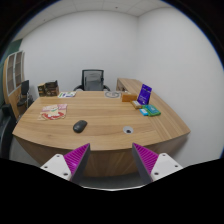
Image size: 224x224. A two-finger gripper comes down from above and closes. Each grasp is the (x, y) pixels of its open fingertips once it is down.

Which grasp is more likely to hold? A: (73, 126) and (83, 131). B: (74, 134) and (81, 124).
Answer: A

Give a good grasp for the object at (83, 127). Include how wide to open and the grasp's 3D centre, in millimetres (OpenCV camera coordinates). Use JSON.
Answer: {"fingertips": [[71, 128], [83, 132]], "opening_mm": 83, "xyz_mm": [-206, 111, 481]}

